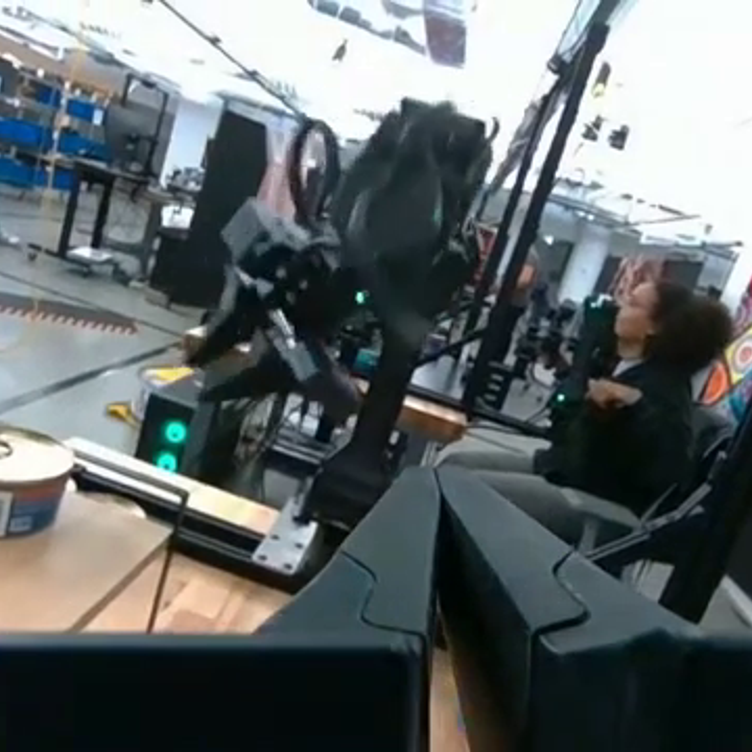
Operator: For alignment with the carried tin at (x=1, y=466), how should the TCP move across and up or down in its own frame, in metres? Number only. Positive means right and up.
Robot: (-0.258, -0.147)
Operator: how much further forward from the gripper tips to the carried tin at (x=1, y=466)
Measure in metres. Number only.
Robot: 0.297
